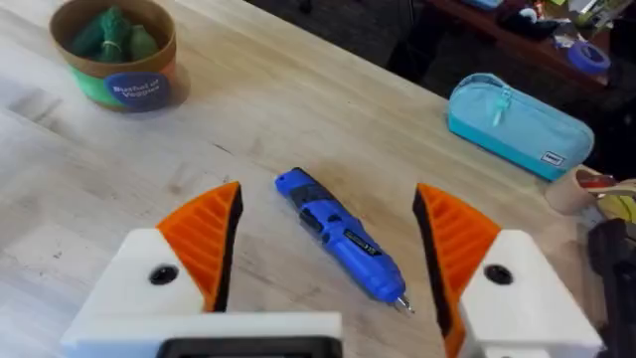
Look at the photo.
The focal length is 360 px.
the light blue zipped pouch at (518, 125) observed depth	570mm
depth of the screwdriver at (342, 237)	431mm
farthest of point (515, 310) and point (194, 37)	point (194, 37)
point (151, 308) compared to point (328, 121), nearer	point (151, 308)
dist the light blue zipped pouch at (518, 125) to the screwdriver at (342, 237)	350mm
camera-to-point (376, 143) distance	568mm
